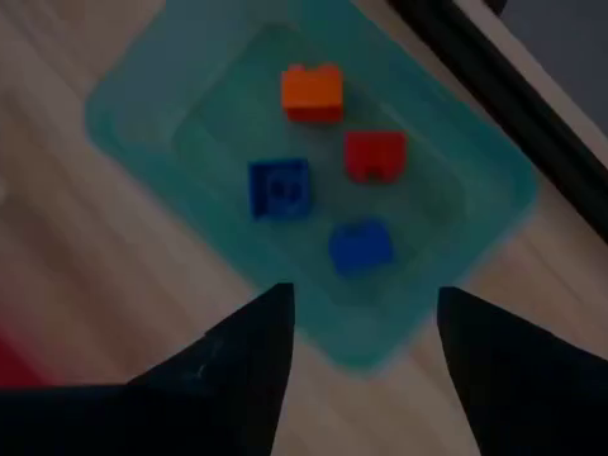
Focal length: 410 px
Q1. How wide do my fingers need to spread to hold the red block located at (x=374, y=155)?
A1. 3.3 cm

Q2. How far are the orange block located at (x=312, y=91) and the red block located at (x=374, y=155) from each other?
A2. 4.7 cm

